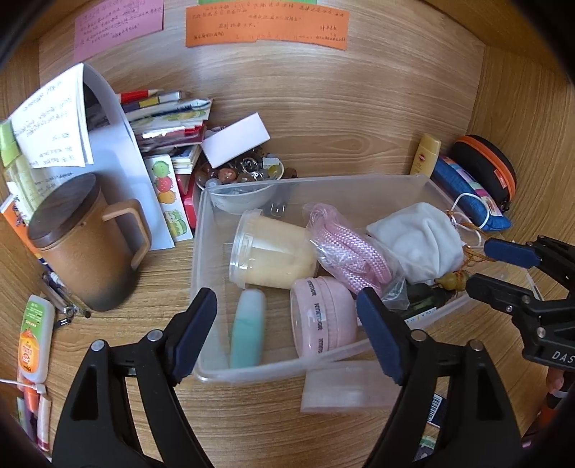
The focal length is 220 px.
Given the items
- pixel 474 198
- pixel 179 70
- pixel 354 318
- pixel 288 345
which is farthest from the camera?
pixel 474 198

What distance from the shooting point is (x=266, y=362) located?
154 mm

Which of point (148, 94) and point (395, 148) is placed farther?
point (395, 148)

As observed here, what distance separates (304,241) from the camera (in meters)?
0.172

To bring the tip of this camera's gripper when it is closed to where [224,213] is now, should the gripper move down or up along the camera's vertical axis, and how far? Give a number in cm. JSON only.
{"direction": "up", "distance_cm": 5.4}

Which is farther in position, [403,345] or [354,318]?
[354,318]

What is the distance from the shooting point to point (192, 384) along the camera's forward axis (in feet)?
0.437

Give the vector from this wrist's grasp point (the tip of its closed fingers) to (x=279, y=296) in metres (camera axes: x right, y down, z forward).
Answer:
(-0.007, 0.024, 0.069)

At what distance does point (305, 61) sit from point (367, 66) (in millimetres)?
94

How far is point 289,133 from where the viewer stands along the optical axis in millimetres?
293

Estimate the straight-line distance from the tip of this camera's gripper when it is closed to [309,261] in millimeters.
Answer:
41

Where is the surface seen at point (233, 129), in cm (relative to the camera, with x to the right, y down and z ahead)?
(-5.8, -10.9, 21.0)

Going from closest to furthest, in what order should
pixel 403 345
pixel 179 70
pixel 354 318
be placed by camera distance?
pixel 403 345, pixel 354 318, pixel 179 70

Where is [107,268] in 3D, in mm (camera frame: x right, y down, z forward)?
(-161, 32, 147)

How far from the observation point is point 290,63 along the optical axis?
224 mm

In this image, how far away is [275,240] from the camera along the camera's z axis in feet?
0.547

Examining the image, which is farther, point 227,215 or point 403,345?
point 227,215

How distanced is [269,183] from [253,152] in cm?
8.3

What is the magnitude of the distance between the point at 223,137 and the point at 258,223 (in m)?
0.113

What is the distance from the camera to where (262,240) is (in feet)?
0.537

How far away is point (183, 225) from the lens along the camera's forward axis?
0.229m

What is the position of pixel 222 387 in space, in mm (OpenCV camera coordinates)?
(-50, 120, 135)

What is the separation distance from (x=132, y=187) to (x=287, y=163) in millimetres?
223

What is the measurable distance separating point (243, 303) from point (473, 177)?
418mm

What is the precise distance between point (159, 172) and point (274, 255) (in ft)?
0.441

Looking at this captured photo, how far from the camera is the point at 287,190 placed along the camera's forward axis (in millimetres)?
209

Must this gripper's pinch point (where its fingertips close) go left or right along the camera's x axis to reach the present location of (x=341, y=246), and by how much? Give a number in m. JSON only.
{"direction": "right", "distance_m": 0.034}
